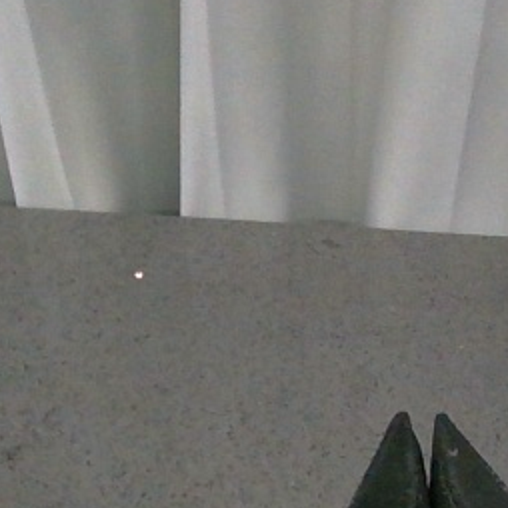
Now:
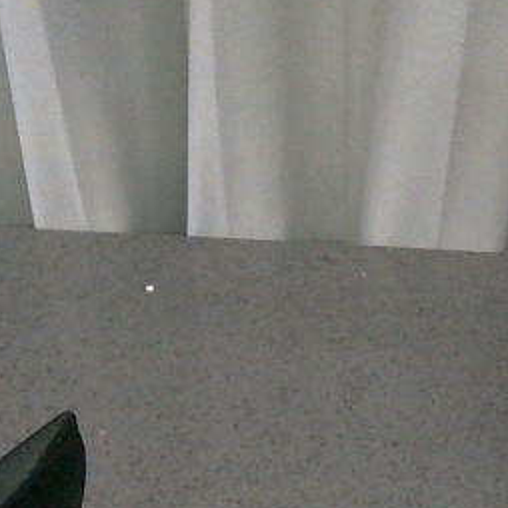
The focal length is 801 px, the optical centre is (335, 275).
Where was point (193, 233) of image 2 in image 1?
[186, 213]
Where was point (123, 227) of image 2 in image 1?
[111, 206]
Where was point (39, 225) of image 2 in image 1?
[20, 203]
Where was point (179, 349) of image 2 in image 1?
[168, 344]
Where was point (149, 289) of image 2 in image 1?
[137, 275]
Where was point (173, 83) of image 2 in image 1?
[164, 51]
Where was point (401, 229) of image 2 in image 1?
[410, 210]
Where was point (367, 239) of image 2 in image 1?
[373, 221]
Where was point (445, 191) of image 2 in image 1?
[458, 171]
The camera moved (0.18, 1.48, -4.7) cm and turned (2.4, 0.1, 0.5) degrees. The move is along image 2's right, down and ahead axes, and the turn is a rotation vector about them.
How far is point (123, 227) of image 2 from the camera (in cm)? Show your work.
In image 1: (111, 206)
Lens distortion: small
With the camera's turn undone = (111, 206) rotated by (-2.4, -0.1, -0.5) degrees = (110, 242)
Disparity in y = 242 − 227 = 15 px
Pixels from centre = 242 − 275 = -33 px
Depth = (focal length × move down − pixels from centre × move ahead) / disparity = (801 × 1.48 − (-33) × (-4.7)) / 15 = (1185.48 − 155.1) / 15 = 1030.38 / 15 = 68.7 cm
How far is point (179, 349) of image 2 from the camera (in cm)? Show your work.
In image 1: (168, 344)
Lens distortion: small
With the camera's turn undone = (168, 344) rotated by (-2.4, -0.1, -0.5) degrees = (167, 379)
Disparity in y = 379 − 349 = 30 px
Pixels from centre = 379 − 275 = 104 px
Depth = (focal length × move down − pixels from centre × move ahead) / disparity = (801 × 1.48 − 104 × (-4.7)) / 30 = (1185.48 − (-488.8)) / 30 = 1674.28 / 30 = 55.8 cm
